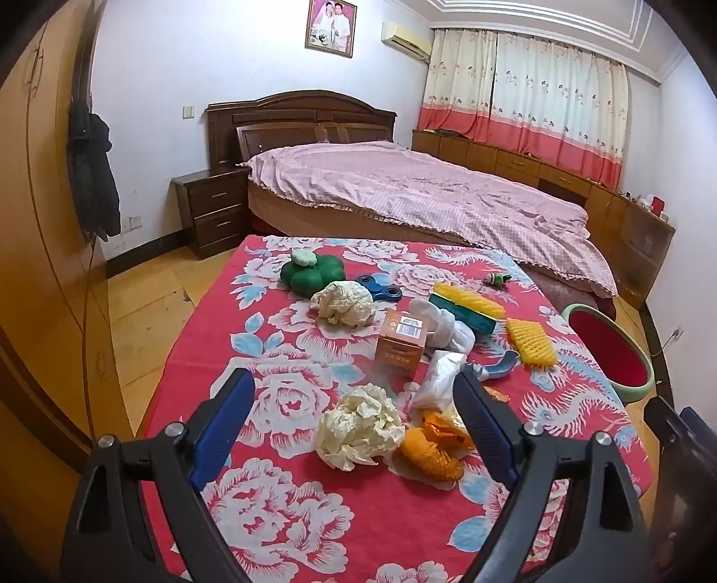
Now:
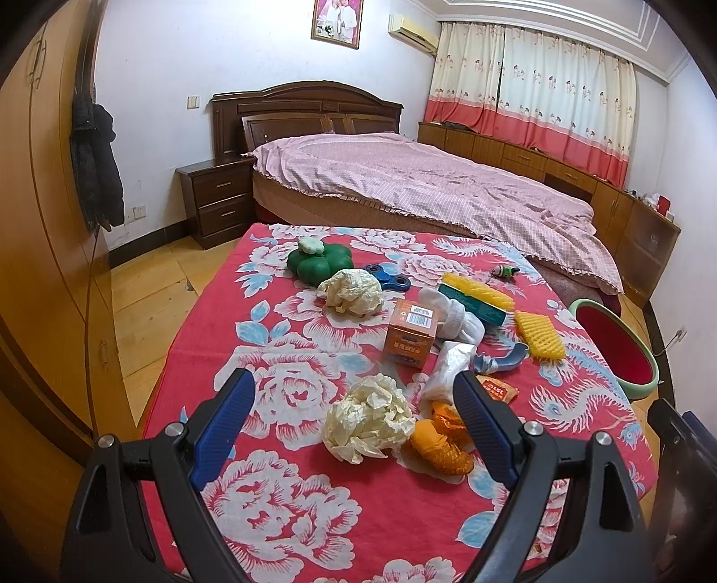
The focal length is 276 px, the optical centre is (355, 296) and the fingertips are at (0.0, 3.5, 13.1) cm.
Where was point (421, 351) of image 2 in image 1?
[412, 361]
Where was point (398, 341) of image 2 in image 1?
[388, 352]
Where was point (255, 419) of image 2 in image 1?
[250, 428]
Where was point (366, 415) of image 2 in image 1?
[356, 424]
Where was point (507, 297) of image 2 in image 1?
[497, 305]
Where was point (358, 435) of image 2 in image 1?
[349, 443]
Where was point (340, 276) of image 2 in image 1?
[332, 287]
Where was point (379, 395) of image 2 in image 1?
[369, 405]
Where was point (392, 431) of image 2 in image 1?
[382, 439]
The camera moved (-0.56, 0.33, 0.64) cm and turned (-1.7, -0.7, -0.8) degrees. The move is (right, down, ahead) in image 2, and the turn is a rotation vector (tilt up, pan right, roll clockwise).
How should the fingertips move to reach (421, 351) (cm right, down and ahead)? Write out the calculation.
In image 1: (412, 361)
Lens distortion: small
With the camera's turn undone = (412, 361) rotated by (1.7, 0.7, 0.8) degrees = (414, 353)
Disparity in x = 414 - 421 = -7 px, too small to triangulate
Estimated depth ~ 24.8 cm
Right of the camera ~ 6.2 cm
Down from the camera ~ 5.1 cm
Offset = (right, down, depth) - fingertips = (6.2, 5.1, 24.8) - (0.0, 3.5, 13.1) = (6.2, 1.6, 11.7) cm
Between the fingers? no
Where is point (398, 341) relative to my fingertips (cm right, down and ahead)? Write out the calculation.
In image 1: (388, 352)
Lens distortion: small
With the camera's turn undone = (388, 352) rotated by (1.7, 0.7, 0.8) degrees = (391, 344)
Disparity in x = 391 - 398 = -7 px, too small to triangulate
Estimated depth ~ 25.0 cm
Right of the camera ~ 4.0 cm
Down from the camera ~ 4.2 cm
Offset = (right, down, depth) - fingertips = (4.0, 4.2, 25.0) - (0.0, 3.5, 13.1) = (4.0, 0.7, 11.9) cm
Between the fingers? no
